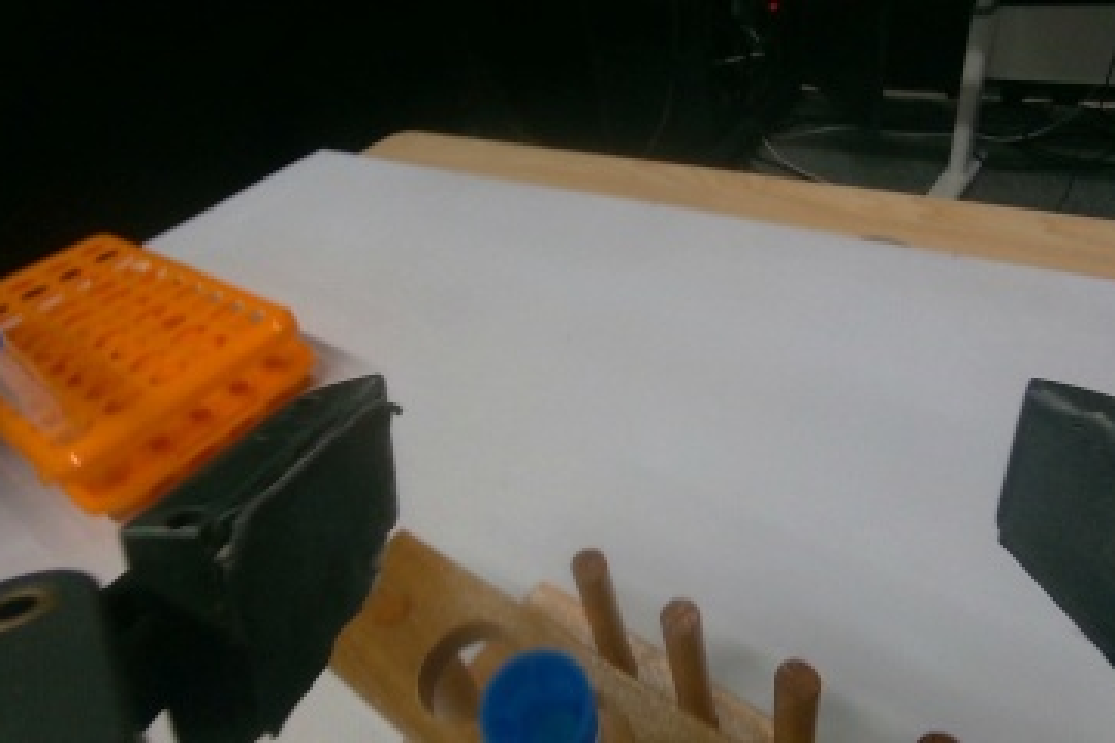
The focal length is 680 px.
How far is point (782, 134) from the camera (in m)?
2.017
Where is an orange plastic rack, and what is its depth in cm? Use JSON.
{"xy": [165, 354], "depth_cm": 33.6}
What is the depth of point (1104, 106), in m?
1.733
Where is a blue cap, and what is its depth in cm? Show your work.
Location: (540, 704)
Opposite edges: (484, 696), (593, 696)
Size in pixels = 593 - 484 = 109 px
Physical size ≈ 1.6 cm
Depth = focal length · physical size / size in pixels = 680 · 1.6 / 109 = 10.0 cm
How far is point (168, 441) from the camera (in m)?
0.318
